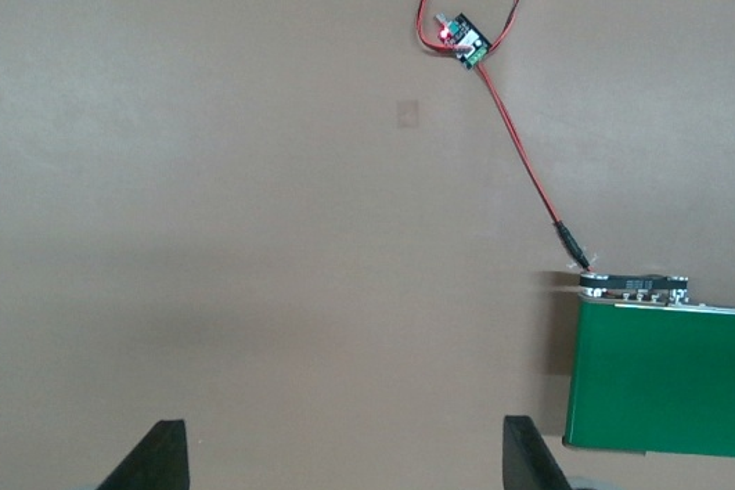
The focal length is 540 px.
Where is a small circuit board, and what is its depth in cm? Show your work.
Pixel: (456, 33)
Opposite edges: (440, 14), (481, 59)
Size in the image = sqrt((481 - 440)**2 + (59 - 14)**2) = 61 px
Actual size ~ 6.5 cm
Depth = focal length * actual size / size in the image = 540 * 6.5 / 61 = 57.5 cm
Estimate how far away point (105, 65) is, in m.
0.57
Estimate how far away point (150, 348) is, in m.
0.60
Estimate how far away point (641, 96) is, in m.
0.57
